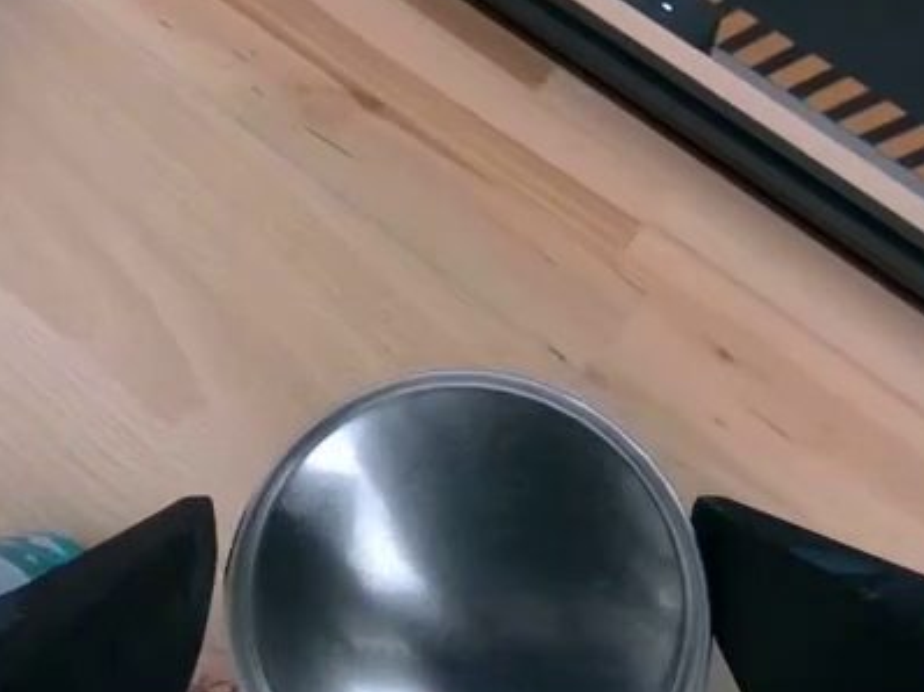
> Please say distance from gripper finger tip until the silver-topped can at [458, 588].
1.1 cm
